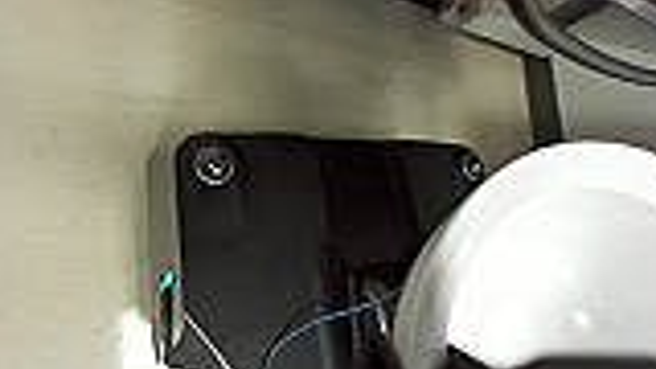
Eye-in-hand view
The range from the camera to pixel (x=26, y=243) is sixty-seven centimetres.
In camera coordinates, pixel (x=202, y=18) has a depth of eighty-eight centimetres.
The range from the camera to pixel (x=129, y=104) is seventy-eight centimetres.
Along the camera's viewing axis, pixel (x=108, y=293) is seventy-one centimetres out.
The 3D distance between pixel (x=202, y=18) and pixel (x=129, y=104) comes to twenty-seven centimetres.
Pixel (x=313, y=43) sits one hundred one centimetres from the camera.
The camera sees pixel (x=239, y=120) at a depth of eighty-eight centimetres.
